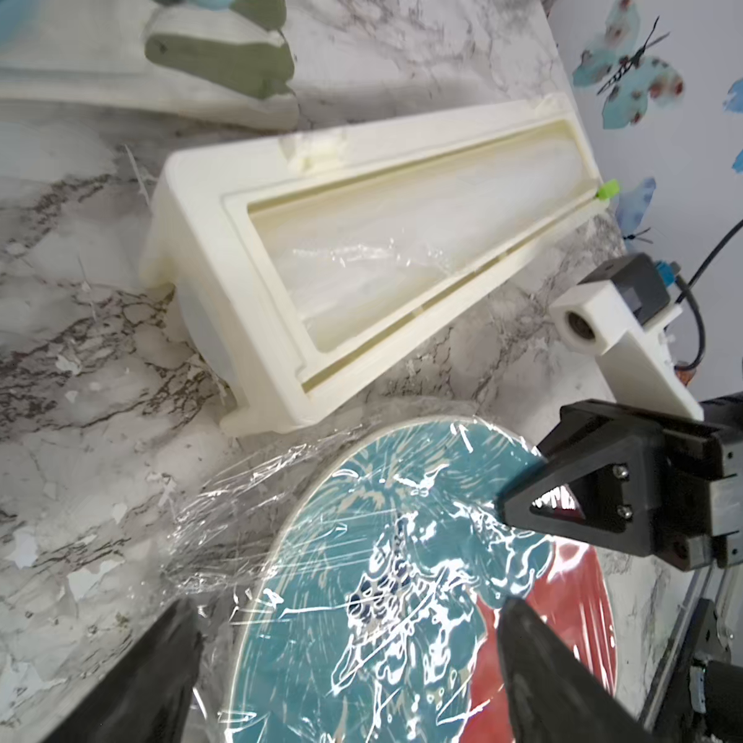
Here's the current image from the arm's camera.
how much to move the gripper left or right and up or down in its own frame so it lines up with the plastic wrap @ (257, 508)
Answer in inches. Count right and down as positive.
[-1.6, 2.2]
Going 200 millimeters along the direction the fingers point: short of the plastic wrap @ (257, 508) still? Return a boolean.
false
